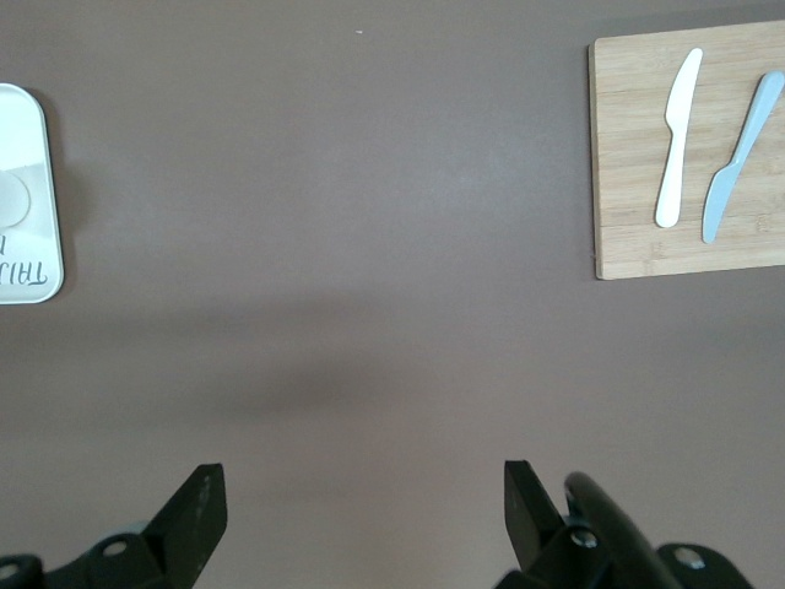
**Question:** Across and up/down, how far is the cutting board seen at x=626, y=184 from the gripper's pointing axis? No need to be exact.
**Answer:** 0.25 metres to the right, then 0.14 metres up.

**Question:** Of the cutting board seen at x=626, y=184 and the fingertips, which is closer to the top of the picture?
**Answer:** The cutting board seen at x=626, y=184.

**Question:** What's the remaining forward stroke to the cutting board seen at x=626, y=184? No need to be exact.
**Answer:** About 0.33 metres.

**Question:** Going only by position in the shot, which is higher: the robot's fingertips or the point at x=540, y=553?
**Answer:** The robot's fingertips.

